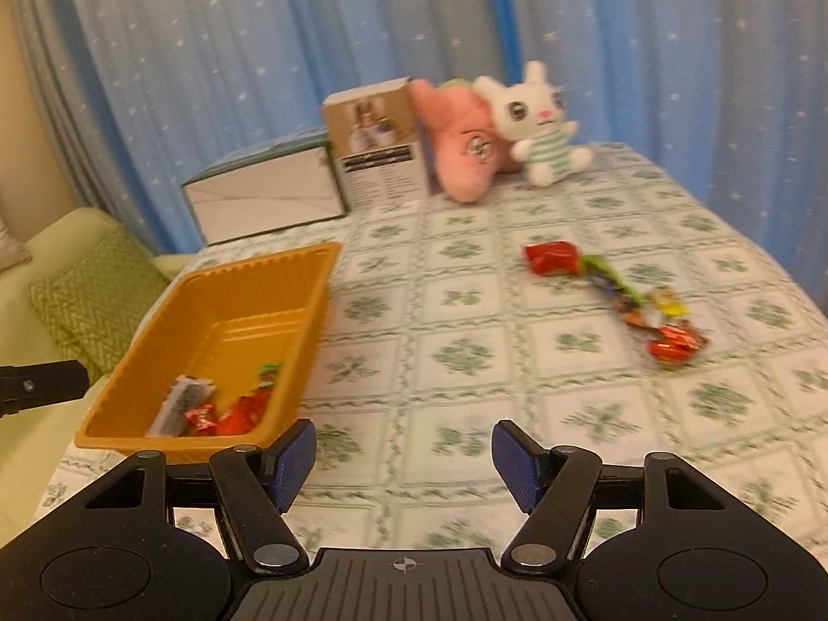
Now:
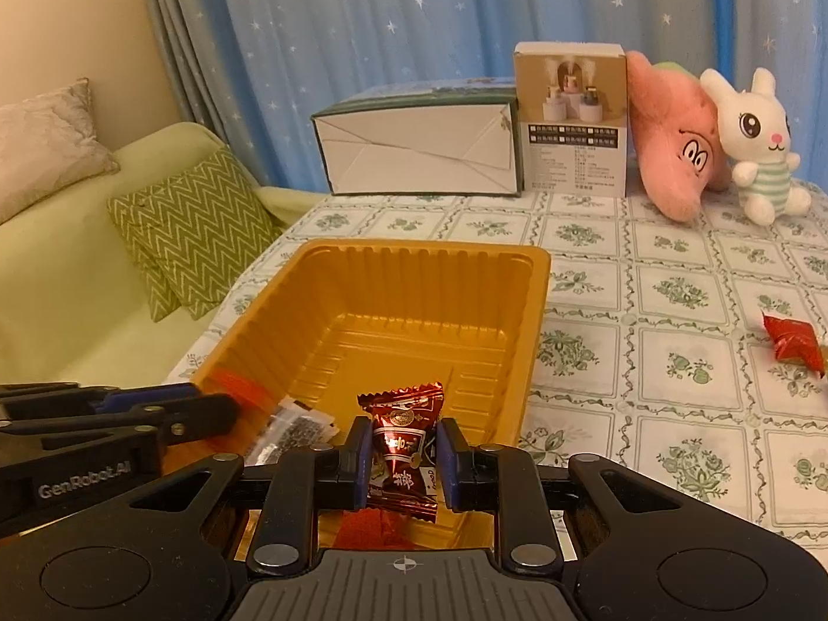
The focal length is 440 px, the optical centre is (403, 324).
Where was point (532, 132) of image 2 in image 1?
[345, 164]
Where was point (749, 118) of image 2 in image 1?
[515, 105]
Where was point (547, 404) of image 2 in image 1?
[353, 342]
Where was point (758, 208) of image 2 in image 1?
[537, 173]
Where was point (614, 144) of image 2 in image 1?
[409, 157]
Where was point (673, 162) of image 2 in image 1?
[457, 158]
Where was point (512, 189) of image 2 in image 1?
[339, 212]
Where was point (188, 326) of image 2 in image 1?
hidden
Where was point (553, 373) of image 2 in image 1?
[358, 323]
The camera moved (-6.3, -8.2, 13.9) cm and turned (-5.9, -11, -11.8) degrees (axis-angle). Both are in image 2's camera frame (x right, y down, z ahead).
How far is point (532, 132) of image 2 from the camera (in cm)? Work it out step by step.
Match in image 1: (345, 164)
Lens distortion: too large to triangulate
Depth by eye: about 47.6 cm
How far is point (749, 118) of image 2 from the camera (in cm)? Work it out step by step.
Match in image 1: (515, 105)
Lens distortion: too large to triangulate
Depth by eye: about 33.3 cm
